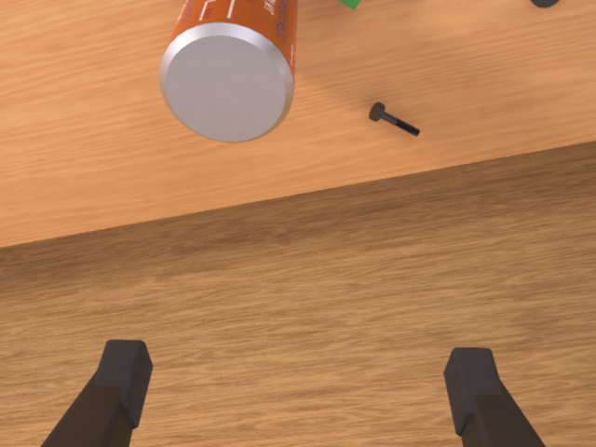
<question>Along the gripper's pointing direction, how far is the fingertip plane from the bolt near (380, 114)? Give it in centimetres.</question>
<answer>~27.0 cm</answer>
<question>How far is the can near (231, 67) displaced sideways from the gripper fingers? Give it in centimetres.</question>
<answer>left: 3.4 cm</answer>
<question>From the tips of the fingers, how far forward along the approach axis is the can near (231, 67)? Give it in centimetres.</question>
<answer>~15.9 cm</answer>
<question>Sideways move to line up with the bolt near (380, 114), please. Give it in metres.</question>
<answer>right: 0.056 m</answer>
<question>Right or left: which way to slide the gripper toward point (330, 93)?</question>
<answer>right</answer>
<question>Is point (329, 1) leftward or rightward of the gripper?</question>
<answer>right</answer>
